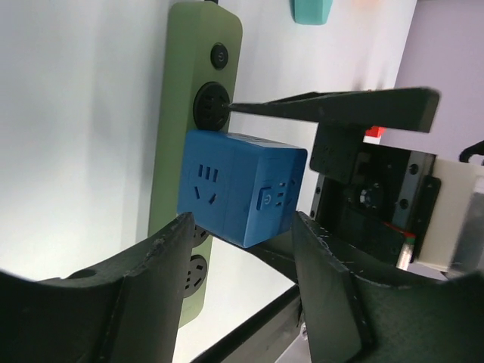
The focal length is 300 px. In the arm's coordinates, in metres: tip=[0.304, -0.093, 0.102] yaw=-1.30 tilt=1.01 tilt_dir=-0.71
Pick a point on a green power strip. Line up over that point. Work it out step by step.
Green power strip: at (200, 26)
Where the gripper would land: (136, 173)
Error right in the image ≈ 0.042 m
Error up in the image ≈ 0.088 m
Image right, in the arm's axes = (cos(yaw), sin(yaw)) = (cos(-1.30), sin(-1.30)) = (0.267, -0.964)
Image up, in the arm's axes = (-sin(yaw), cos(yaw)) = (0.964, 0.267)
Move = error right × image right + error up × image up = 0.042 × (0.267, -0.964) + 0.088 × (0.964, 0.267) = (0.096, -0.017) m
Target = tip + move = (0.304, -0.093) + (0.096, -0.017) = (0.400, -0.110) m
Length of the move = √(0.096² + (-0.017)²) = 0.097 m
Lined up before moving (within 0.02 m)? 0.097 ≥ 0.02, so no
